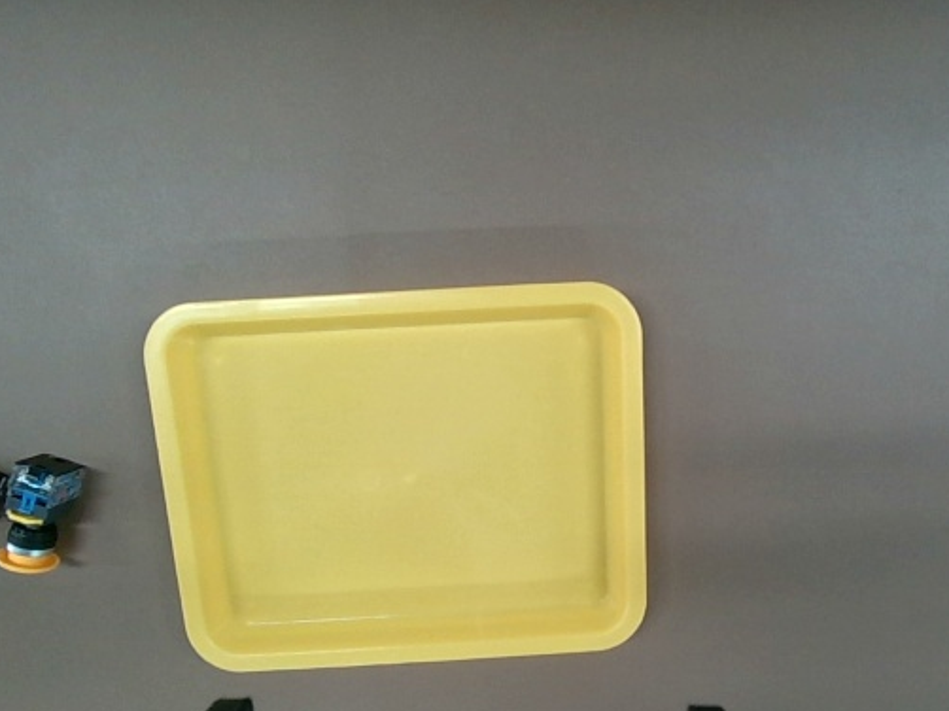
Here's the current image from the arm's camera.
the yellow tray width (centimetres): 33.6
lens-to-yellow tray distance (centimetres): 53.5
